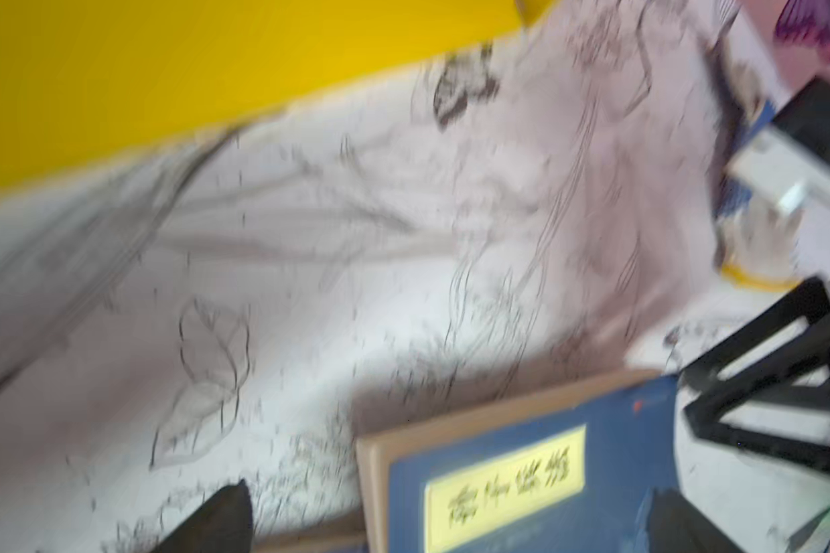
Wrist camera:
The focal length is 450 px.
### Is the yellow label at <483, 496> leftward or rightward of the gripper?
right

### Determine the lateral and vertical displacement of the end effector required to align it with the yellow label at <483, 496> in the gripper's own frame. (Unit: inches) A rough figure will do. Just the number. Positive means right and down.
1, 4

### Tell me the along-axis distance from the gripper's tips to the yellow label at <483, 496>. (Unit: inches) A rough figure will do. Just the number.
3

